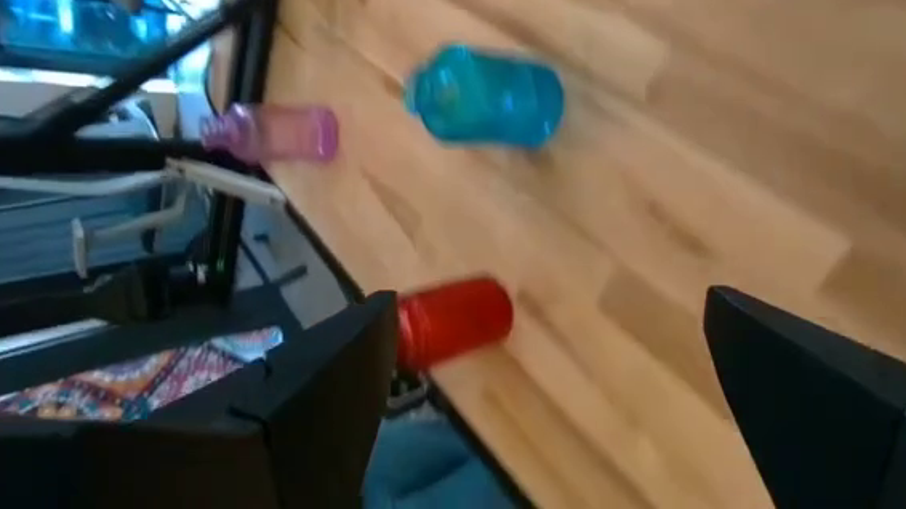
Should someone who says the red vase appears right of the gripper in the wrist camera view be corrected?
yes
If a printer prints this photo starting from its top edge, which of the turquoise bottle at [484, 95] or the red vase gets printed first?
the turquoise bottle
